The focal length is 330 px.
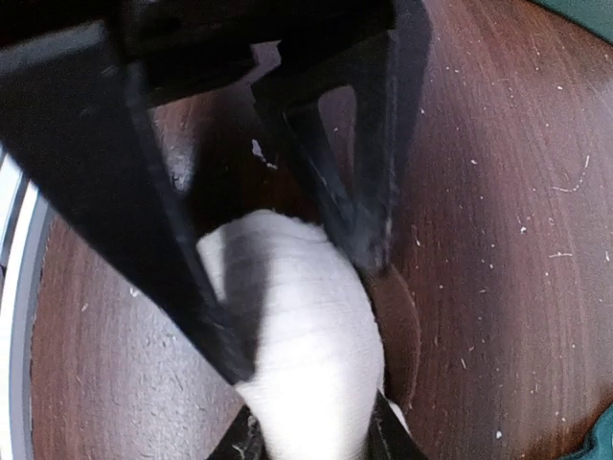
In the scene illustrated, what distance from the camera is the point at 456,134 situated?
0.466 ft

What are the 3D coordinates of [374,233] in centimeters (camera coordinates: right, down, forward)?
(1.9, 0.2, 9.5)

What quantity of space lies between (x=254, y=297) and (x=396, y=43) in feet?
0.227

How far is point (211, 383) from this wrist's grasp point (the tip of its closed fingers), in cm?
3.7

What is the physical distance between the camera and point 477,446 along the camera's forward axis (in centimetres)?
9.8

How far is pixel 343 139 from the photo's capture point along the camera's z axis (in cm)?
13.6

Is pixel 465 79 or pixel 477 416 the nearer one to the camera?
pixel 477 416

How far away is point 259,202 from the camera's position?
0.123 m

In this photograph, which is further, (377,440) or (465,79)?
(465,79)

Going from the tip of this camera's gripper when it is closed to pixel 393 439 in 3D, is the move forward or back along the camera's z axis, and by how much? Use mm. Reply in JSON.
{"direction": "back", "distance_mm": 29}

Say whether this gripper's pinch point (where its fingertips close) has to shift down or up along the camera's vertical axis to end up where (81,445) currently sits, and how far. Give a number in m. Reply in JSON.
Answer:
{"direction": "down", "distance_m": 0.031}

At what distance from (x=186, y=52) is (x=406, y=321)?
4.51 inches

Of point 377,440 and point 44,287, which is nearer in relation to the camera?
point 377,440

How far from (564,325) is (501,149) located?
92 millimetres

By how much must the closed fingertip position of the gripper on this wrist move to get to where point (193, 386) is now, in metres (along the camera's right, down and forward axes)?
(-0.042, 0.001, 0.008)

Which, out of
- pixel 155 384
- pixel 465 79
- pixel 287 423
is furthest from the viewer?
pixel 465 79

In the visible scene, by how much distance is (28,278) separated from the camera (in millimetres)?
105

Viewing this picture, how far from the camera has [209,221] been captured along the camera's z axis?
0.119m

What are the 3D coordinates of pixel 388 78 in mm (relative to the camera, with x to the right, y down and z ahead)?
(19, -35, 70)

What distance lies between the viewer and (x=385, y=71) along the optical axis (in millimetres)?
70

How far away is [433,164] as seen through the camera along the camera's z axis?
0.135m

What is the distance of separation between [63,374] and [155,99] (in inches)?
4.34

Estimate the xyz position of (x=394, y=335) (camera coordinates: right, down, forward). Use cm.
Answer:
(3.0, 3.9, 11.1)

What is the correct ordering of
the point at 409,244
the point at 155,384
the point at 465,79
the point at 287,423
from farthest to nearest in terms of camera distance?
1. the point at 465,79
2. the point at 409,244
3. the point at 155,384
4. the point at 287,423

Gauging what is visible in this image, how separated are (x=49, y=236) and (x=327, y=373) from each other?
0.130 metres

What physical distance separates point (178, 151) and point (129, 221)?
0.096 metres

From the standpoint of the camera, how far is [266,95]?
0.354 ft
